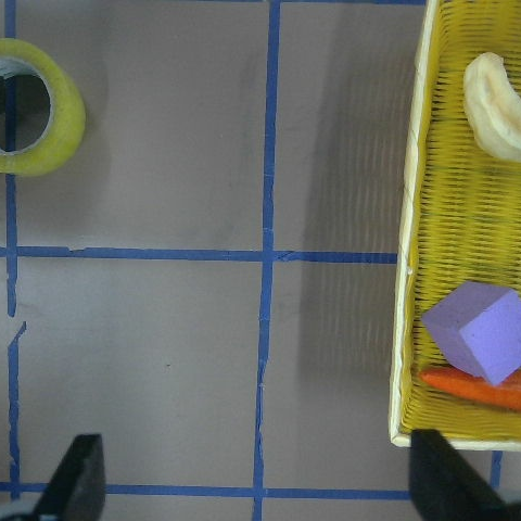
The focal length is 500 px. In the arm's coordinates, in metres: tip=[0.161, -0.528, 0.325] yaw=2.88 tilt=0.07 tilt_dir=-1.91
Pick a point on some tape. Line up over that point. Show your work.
Tape: at (4, 56)
Going straight down, the gripper lands at: (230, 311)
Gap right in the image ≈ -0.183 m
Gap up in the image ≈ 0.224 m
Image right, in the arm's axes = (cos(yaw), sin(yaw)) = (cos(2.88), sin(2.88)) = (-0.966, 0.259)
Image up, in the arm's axes = (-sin(yaw), cos(yaw)) = (-0.259, -0.966)
Move = gap right × image right + gap up × image up = -0.183 × (-0.966, 0.259) + 0.224 × (-0.259, -0.966) = (0.119, -0.264) m
New position = tip + move = (0.161, -0.528) + (0.119, -0.264) = (0.280, -0.792) m
Length of the move = √(0.119² + (-0.264)²) = 0.290 m
Lined up to begin with (within 0.02 m)? 0.290 ≥ 0.02, so no
